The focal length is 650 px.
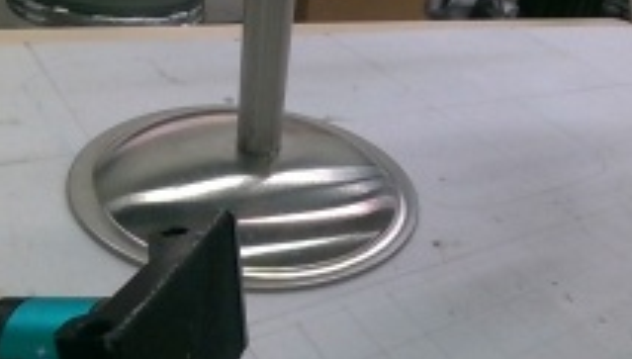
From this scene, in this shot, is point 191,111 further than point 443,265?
Yes

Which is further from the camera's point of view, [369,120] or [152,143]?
[369,120]

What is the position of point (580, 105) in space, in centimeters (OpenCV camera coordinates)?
(19.1, -5.4, 44.7)

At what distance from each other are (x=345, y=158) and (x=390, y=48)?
198 mm

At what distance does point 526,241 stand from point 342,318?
0.11 meters

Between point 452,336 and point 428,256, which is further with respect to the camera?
point 428,256

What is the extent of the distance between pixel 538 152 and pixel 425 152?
0.244ft

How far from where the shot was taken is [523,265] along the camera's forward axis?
0.27 metres

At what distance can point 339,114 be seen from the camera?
0.38 meters

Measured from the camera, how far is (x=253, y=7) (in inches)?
10.04

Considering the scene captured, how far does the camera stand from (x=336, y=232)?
26.7 cm

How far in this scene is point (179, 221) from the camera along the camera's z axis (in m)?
0.26

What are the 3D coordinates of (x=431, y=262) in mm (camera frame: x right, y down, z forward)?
(49, 35, 265)

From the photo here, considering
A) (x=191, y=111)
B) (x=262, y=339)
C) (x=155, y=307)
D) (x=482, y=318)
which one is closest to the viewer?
(x=155, y=307)

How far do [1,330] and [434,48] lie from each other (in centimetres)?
46.2

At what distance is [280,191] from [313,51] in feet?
0.65

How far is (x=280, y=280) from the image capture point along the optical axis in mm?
240

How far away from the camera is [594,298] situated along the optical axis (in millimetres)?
256

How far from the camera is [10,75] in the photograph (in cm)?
36.3

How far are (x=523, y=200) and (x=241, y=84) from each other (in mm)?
150

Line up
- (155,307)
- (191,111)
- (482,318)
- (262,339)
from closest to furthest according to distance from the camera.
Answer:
(155,307)
(262,339)
(482,318)
(191,111)

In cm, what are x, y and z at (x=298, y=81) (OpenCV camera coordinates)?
(-0.9, -6.0, 41.1)

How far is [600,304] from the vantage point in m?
0.25
